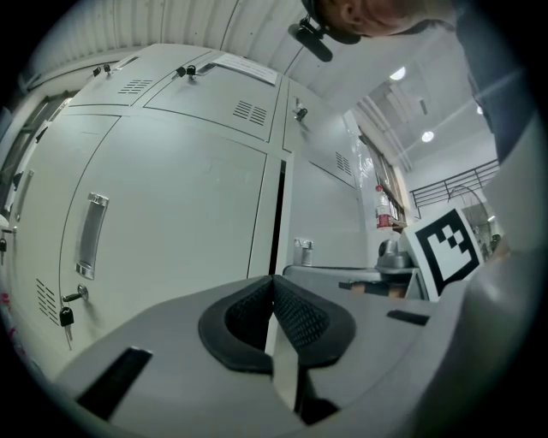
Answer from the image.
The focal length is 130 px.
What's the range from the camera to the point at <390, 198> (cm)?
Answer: I'd say 279.9 centimetres.
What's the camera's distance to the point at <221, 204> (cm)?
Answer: Roughly 16.8 centimetres.
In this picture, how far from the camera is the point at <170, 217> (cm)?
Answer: Maybe 13.4 centimetres.
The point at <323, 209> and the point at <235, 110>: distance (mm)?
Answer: Around 271 millimetres.
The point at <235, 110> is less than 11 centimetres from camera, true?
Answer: no
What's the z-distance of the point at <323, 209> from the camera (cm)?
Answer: About 25.4 centimetres.
